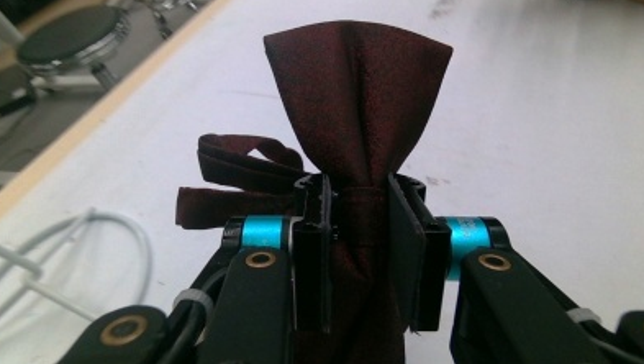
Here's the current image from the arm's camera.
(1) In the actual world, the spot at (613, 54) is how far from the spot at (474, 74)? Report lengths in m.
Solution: Roughly 0.113 meters in a straight line.
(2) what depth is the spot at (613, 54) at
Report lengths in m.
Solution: Close to 0.299 meters.
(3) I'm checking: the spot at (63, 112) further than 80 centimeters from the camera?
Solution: yes
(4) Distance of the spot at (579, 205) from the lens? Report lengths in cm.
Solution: Around 21.9 centimeters.
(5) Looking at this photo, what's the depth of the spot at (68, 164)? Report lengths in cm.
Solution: The depth is 34.6 centimeters.
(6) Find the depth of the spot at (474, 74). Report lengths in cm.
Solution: 31.7 centimeters from the camera.
